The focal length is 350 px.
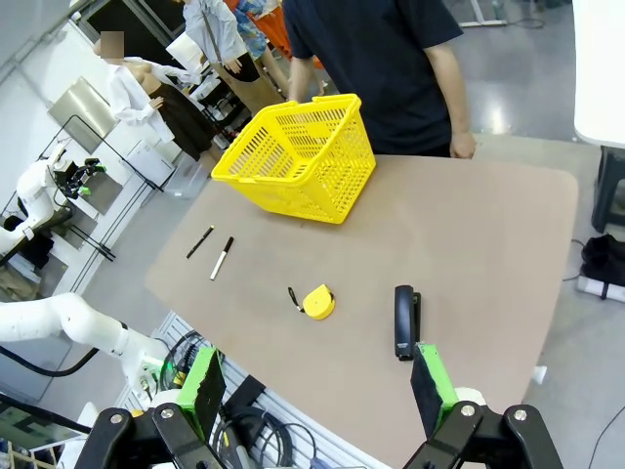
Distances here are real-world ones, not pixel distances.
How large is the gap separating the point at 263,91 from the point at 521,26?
2391 millimetres

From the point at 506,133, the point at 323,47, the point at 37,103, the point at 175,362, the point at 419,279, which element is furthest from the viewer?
the point at 37,103

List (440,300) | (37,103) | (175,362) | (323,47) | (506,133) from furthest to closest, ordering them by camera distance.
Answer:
1. (37,103)
2. (506,133)
3. (175,362)
4. (323,47)
5. (440,300)

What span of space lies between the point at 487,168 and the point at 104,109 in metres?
4.457

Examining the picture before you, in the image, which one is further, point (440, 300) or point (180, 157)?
point (180, 157)

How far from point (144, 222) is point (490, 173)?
4049mm

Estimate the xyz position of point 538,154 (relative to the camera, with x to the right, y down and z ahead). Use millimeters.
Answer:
(1257, -483, 1651)

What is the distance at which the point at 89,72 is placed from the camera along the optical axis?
11.126 ft

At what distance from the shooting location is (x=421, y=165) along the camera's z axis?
0.757 metres

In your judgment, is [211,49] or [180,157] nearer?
[211,49]

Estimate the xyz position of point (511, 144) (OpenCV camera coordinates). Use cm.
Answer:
(116.2, -57.1, 179.4)

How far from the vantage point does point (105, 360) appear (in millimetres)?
2809

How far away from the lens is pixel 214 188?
1.247 metres

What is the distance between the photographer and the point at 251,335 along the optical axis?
745 millimetres

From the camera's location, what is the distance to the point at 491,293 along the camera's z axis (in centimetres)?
51.7

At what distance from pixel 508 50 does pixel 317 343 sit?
2.875m

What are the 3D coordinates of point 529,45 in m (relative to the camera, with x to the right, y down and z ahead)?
(1.770, -1.599, 2.179)

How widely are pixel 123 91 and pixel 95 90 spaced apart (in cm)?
224.9

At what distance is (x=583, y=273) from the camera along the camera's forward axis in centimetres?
118.5

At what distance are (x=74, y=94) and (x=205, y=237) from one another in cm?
384.3

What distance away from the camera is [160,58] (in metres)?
3.922

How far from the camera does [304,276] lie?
76.2 cm

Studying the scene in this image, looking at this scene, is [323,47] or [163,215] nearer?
[323,47]
